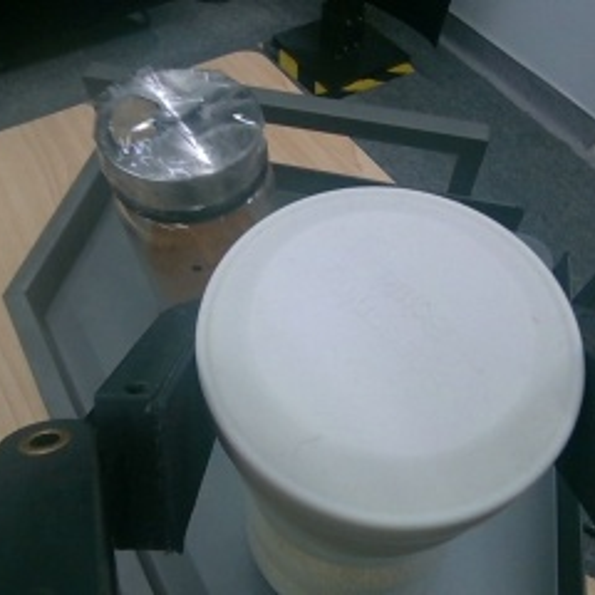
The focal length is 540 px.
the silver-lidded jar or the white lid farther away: the silver-lidded jar
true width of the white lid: 60 mm
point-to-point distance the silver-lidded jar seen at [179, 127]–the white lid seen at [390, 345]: 134 mm
